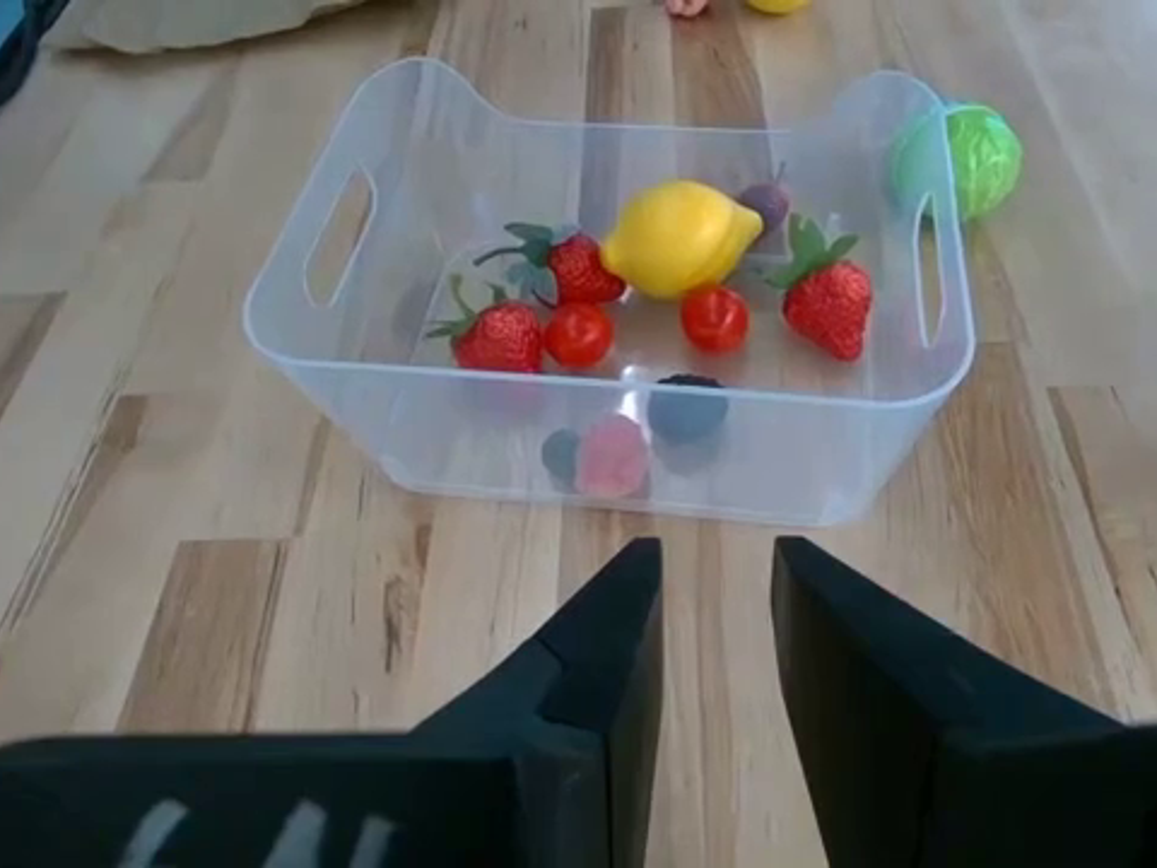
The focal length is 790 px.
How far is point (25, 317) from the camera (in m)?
0.324
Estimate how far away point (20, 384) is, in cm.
30.5
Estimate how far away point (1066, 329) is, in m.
0.306
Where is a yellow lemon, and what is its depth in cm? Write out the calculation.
Pixel: (680, 237)
Opposite edges: (622, 207), (730, 271)
Apparent span = sqrt((730 - 622)**2 + (271 - 207)**2) = 126 px
Physical span ~ 4.6 cm
Distance from the camera = focal length * physical span / apparent span = 790 * 4.6 / 126 = 28.8 cm
